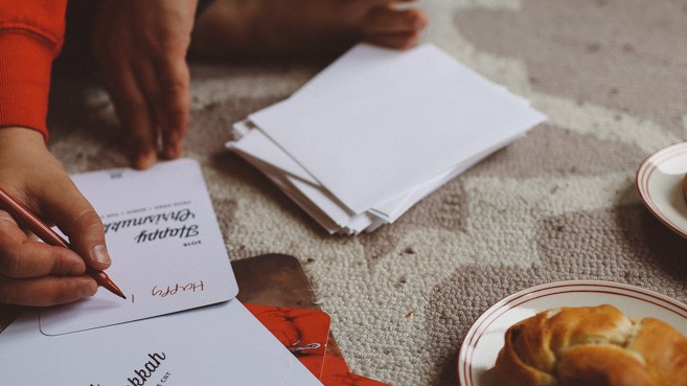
The rose gold pencil at (3,199) further away than the stack of white paper at (381,135)? No
pixel (202,166) vs pixel (17,175), which is further away Pixel (202,166)
From where the camera is, is pixel (641,32) the more distant one compared to pixel (647,359)? Yes
